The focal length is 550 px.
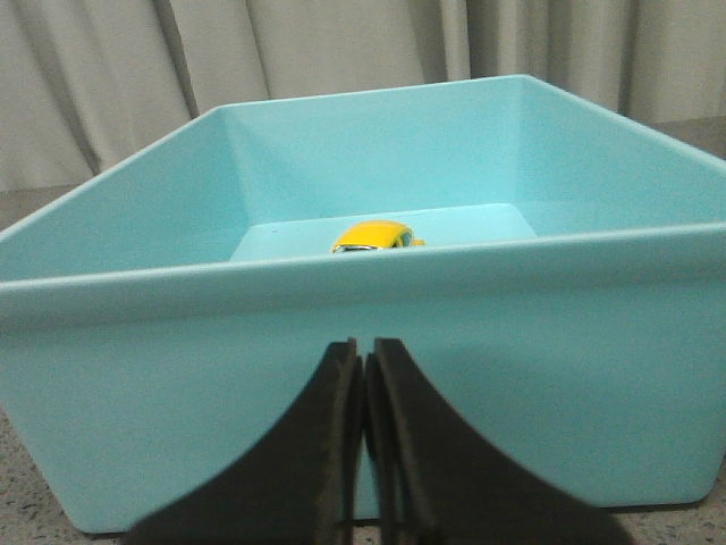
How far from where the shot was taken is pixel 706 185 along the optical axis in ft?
0.59

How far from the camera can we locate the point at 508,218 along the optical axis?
1.358ft

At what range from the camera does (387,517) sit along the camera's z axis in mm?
92

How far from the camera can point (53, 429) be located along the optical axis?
0.16 meters

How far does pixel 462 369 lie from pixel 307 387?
0.07 metres

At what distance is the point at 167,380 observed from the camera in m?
0.15

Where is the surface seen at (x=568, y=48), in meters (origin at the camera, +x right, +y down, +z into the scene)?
(0.238, -0.231, 0.650)

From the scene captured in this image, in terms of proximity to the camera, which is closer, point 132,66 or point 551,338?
point 551,338

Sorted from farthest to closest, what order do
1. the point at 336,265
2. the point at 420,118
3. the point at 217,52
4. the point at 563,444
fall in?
the point at 217,52 > the point at 420,118 > the point at 563,444 > the point at 336,265

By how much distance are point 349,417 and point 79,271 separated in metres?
0.16

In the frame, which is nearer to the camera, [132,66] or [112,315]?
[112,315]

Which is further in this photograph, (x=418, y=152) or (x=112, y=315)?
(x=418, y=152)

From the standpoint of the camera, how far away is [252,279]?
0.457 feet

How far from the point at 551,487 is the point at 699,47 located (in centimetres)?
71.7

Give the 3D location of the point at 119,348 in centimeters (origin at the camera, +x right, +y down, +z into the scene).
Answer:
(-6.5, 2.7, 14.9)

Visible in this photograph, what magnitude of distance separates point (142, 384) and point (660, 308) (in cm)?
13.9

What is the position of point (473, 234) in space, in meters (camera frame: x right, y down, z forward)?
(0.077, -0.009, 0.392)

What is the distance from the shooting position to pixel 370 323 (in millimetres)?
145

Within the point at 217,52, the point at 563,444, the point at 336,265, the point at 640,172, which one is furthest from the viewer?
the point at 217,52

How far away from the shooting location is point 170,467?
169 mm

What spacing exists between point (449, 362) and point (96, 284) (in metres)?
0.09

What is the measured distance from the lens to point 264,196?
0.44 m

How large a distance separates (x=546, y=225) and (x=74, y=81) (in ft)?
1.74
